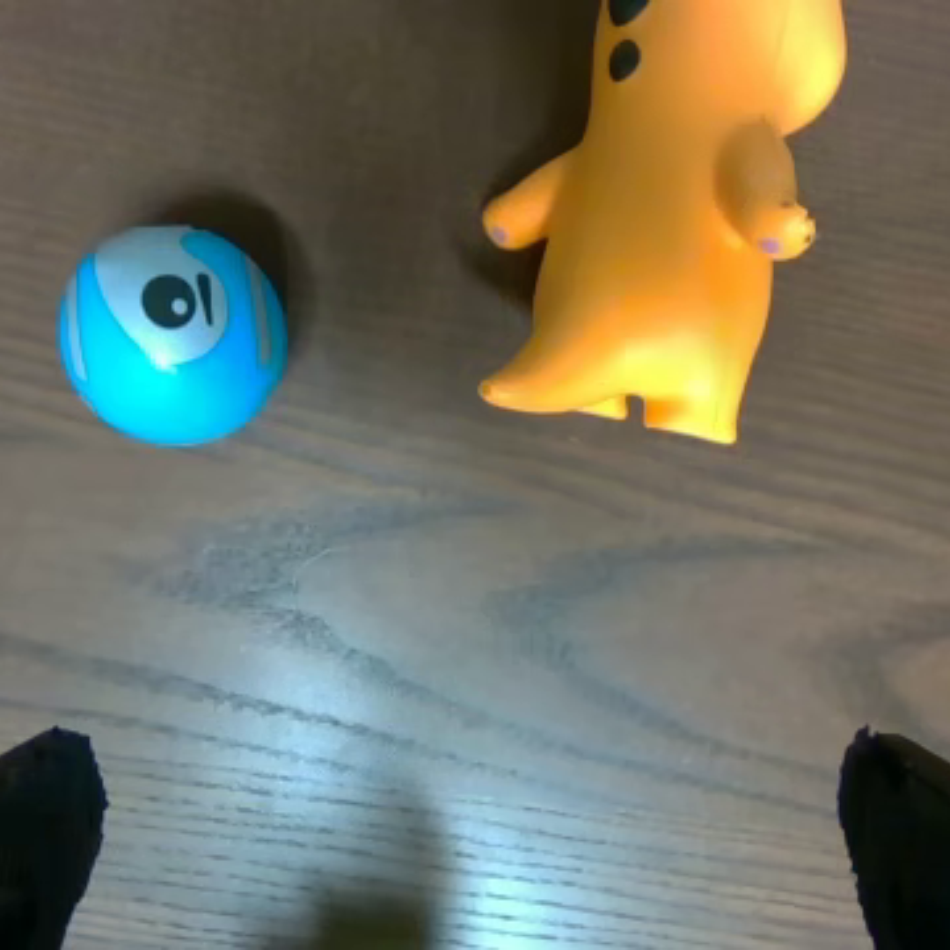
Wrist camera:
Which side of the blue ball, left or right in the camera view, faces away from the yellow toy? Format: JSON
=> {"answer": "left"}
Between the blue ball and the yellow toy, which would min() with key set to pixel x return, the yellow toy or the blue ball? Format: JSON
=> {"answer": "the blue ball"}
